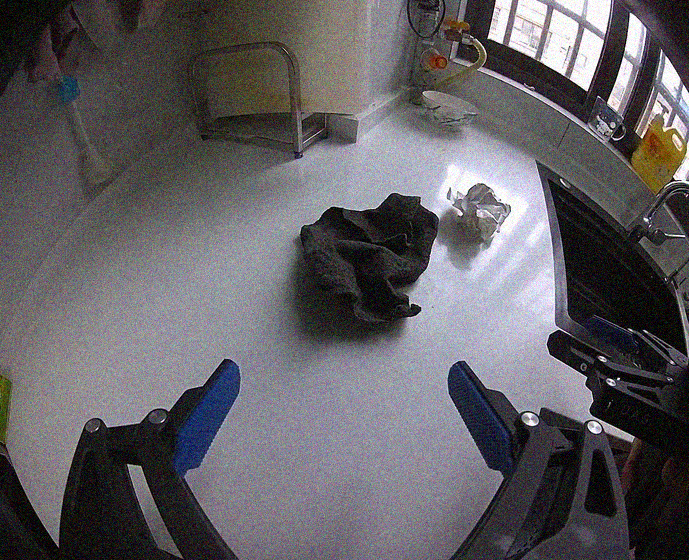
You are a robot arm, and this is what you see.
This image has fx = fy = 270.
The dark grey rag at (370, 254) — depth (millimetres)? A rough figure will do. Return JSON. {"answer_mm": 214}
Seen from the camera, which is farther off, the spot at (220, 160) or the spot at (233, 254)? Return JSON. {"answer": "spot at (220, 160)"}
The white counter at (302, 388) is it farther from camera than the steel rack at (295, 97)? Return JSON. {"answer": false}
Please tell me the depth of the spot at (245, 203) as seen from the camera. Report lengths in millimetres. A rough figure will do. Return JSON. {"answer_mm": 273}
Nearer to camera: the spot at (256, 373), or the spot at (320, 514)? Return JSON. {"answer": "spot at (320, 514)"}
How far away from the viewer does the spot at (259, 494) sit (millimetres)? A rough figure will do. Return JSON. {"answer_mm": 133}
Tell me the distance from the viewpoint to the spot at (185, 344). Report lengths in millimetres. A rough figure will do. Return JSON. {"answer_mm": 186}
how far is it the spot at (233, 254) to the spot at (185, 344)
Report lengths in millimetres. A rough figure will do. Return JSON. {"answer_mm": 96}
